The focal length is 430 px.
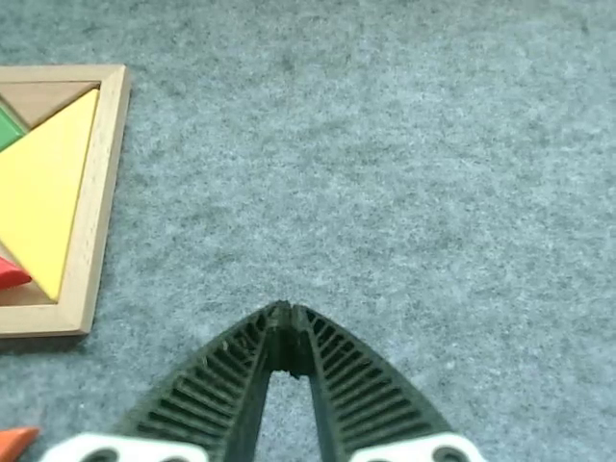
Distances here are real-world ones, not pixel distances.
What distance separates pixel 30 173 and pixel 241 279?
0.095 meters

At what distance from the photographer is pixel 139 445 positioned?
7.4 centimetres

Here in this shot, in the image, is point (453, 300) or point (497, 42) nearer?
point (453, 300)

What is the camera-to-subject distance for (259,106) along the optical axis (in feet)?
0.662

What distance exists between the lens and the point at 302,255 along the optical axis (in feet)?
0.566

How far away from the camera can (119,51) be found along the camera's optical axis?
21.4 centimetres

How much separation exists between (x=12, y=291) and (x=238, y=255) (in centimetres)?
8.1

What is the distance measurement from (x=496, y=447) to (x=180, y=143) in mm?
171

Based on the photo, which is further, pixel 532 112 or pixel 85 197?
pixel 532 112

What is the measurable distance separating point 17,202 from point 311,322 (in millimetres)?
132

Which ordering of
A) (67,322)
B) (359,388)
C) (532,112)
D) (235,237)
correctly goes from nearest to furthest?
1. (359,388)
2. (67,322)
3. (235,237)
4. (532,112)

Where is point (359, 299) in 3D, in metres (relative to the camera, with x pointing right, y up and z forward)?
(0.016, -0.026, 0.166)

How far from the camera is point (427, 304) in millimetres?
166

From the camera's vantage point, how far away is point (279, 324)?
112 millimetres

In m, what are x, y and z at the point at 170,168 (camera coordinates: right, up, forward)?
(-0.064, 0.027, 0.187)

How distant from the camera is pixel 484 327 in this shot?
0.163 meters

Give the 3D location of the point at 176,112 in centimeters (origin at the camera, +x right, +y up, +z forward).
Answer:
(-6.5, 5.5, 19.9)

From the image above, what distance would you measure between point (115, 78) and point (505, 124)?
0.584 ft

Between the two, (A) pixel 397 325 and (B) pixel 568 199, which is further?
(B) pixel 568 199

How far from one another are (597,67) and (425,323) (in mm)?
161

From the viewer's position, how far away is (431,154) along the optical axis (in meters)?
0.193

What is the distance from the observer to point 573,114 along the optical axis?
0.204m

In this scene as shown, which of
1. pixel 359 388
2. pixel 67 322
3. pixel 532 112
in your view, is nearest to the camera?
pixel 359 388
